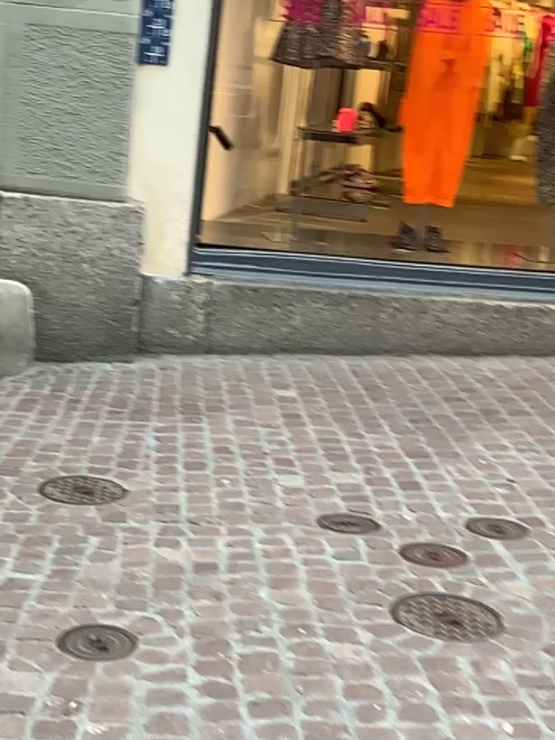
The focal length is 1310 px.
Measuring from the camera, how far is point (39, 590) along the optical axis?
347 centimetres

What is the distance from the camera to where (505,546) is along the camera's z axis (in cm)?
396

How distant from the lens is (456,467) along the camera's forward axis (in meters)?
4.67

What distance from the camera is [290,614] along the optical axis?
3.42 metres
